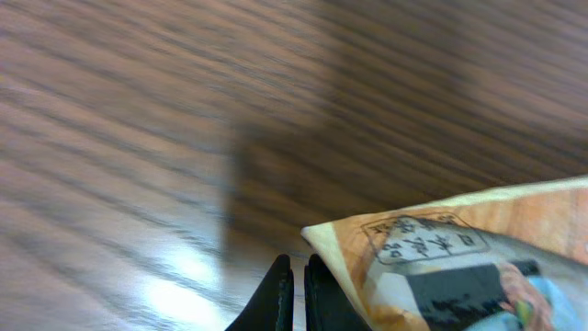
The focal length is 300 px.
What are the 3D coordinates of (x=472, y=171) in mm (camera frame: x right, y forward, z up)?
(69, 116, -2)

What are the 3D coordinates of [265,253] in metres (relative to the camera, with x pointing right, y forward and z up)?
(-0.011, 0.112, -0.033)

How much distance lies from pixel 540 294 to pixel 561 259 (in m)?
0.017

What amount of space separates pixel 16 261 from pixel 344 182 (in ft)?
0.400

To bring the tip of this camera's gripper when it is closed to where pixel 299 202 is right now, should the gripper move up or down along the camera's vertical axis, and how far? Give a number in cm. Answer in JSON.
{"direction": "up", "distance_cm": 2.0}

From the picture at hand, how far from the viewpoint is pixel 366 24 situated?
0.366ft

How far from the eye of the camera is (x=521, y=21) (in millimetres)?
115

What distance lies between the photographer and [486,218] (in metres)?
0.113

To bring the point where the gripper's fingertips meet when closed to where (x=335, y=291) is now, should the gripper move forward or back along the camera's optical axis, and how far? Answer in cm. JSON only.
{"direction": "back", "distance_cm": 2.3}

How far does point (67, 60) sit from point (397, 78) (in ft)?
0.394

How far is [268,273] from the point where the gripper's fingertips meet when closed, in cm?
1.6

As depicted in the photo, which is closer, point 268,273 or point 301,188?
point 268,273

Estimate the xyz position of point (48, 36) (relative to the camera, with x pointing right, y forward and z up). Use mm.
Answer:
(-87, 104, 46)

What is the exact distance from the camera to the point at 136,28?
0.106m

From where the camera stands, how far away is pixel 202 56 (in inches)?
4.23

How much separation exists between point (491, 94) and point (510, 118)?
0.040 feet

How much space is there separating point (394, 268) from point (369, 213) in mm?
21

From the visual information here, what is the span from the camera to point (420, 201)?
0.115m

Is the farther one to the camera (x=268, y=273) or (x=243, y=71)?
(x=243, y=71)

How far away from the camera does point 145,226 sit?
0.356 ft

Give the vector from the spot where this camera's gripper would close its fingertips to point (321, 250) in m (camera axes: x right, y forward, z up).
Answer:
(0.010, 0.014, 0.003)

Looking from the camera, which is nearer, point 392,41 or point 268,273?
point 268,273

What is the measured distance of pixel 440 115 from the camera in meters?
0.115

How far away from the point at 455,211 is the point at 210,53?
4.27 inches

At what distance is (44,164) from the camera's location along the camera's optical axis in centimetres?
10.5
